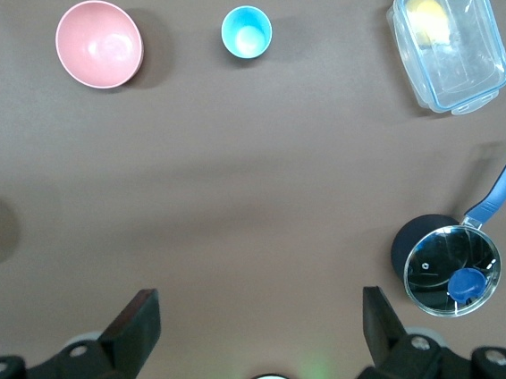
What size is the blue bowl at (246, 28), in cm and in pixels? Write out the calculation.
True span ≈ 8.7 cm
Edges: (246, 5), (246, 58)
Span in the image = 58 - 5 = 53 px
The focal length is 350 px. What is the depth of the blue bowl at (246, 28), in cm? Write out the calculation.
Distance from the camera = focal length * true span / span in the image = 350 * 8.7 / 53 = 57.5 cm
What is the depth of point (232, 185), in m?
0.644
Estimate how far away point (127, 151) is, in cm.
62.8
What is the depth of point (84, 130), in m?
0.620
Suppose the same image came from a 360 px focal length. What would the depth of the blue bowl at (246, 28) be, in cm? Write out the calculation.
Distance from the camera = focal length * true span / span in the image = 360 * 8.7 / 53 = 59.1 cm
